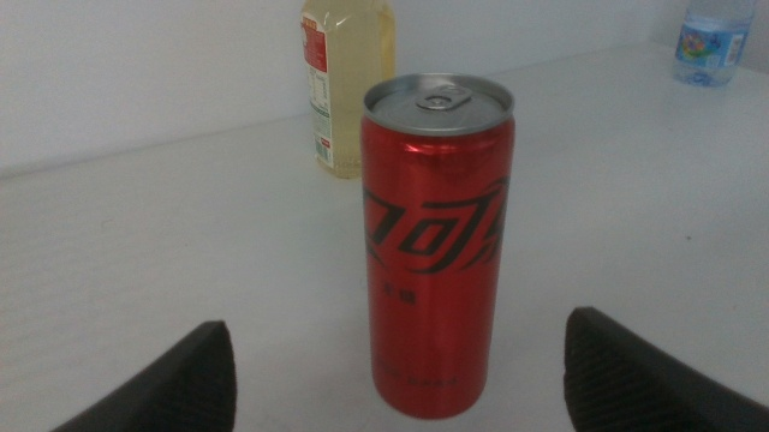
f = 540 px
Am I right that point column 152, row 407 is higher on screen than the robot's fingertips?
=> No.
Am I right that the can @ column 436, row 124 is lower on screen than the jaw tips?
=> No.
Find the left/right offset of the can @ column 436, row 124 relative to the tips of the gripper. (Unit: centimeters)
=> Right: 1.3 centimeters.
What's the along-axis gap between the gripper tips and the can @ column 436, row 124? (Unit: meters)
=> About 0.073 meters.
